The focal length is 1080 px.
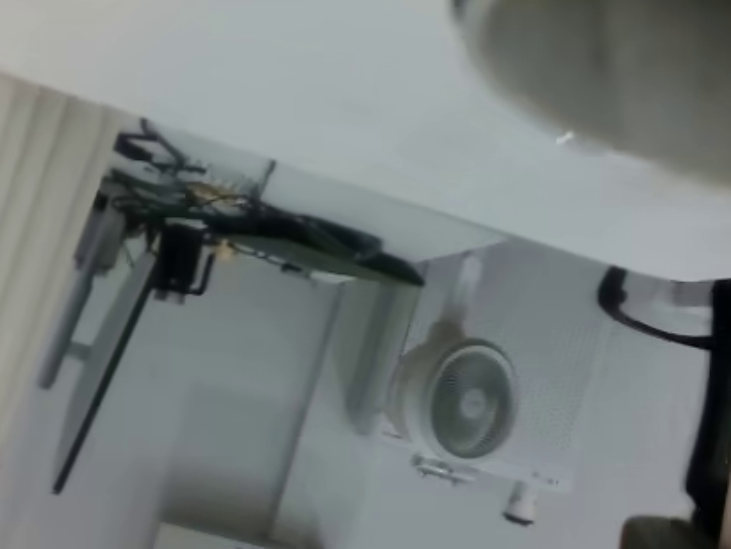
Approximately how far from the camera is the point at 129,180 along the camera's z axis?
5.588ft

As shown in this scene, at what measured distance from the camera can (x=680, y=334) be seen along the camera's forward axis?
291.6cm

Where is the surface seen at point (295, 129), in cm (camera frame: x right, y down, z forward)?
(-3.8, -7.8, 58.2)

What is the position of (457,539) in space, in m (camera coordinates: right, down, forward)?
(0.277, 0.801, 3.274)

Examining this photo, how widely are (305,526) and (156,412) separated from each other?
567 millimetres

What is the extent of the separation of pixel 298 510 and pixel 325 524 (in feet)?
0.302

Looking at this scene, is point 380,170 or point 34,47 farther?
point 380,170

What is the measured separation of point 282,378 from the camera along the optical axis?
10.552 feet

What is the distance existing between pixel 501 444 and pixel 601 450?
67.2cm

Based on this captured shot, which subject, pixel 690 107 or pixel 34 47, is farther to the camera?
pixel 34 47

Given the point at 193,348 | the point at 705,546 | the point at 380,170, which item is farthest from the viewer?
the point at 193,348

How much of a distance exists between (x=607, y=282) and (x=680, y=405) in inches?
22.71

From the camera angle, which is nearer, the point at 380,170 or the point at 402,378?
the point at 380,170

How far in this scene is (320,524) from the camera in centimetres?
324.9

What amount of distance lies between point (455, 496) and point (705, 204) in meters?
2.845

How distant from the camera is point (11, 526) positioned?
312.8 cm

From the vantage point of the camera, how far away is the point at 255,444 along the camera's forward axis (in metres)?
3.220

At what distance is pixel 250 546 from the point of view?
10.544ft

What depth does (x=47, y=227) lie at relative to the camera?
2.673 feet

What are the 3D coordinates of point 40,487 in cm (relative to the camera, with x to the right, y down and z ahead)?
(-95.3, 62.5, 313.9)

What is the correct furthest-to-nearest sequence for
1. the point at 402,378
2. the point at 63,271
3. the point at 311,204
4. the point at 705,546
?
the point at 402,378
the point at 311,204
the point at 63,271
the point at 705,546

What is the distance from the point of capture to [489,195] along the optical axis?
0.613 meters

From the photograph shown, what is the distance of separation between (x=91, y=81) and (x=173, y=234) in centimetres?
153.8
